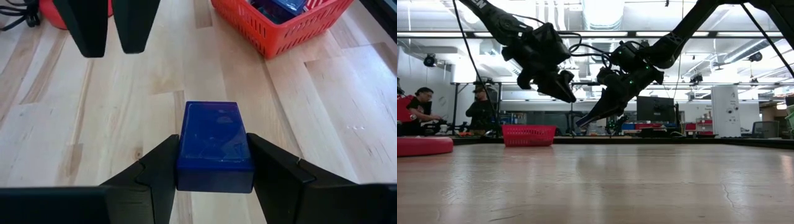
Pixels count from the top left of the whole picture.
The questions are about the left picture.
I need the width of the navy block @ 215,144. Answer in a sentence.
=> That'd be about 3.2 centimeters.
